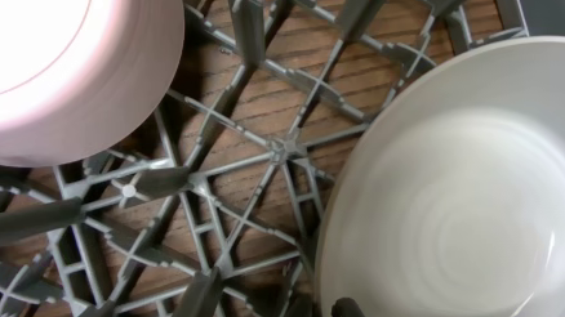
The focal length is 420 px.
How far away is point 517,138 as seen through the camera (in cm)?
13.5

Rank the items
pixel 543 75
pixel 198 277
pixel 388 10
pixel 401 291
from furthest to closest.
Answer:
1. pixel 388 10
2. pixel 198 277
3. pixel 401 291
4. pixel 543 75

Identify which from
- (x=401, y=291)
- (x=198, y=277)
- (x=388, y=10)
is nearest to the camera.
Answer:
(x=401, y=291)

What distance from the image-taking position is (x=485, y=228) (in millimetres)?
142

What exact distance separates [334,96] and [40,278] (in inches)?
6.34

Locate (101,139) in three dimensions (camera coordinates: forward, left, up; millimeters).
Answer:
(168, 69, 7)

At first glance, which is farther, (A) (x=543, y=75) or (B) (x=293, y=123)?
(B) (x=293, y=123)

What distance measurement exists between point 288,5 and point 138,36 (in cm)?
10.0

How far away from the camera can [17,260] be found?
0.213m

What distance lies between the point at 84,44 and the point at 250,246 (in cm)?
12.2

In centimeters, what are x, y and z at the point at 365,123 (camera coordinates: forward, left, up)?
(21.4, -4.3, 1.8)

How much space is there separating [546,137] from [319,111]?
0.114 m

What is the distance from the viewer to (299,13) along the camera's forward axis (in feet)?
0.737

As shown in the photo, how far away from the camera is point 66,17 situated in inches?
5.23

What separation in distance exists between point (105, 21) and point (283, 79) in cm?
10.2

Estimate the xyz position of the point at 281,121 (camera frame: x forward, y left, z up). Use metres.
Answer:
(0.224, 0.000, 0.019)

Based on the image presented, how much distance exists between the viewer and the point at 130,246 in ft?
0.646

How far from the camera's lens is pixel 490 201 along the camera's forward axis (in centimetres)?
14.0

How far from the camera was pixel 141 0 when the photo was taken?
0.144 m

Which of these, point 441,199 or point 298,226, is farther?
point 298,226

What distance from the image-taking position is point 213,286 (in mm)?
192

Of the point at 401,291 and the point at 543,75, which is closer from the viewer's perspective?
the point at 543,75

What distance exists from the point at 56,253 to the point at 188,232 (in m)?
0.060
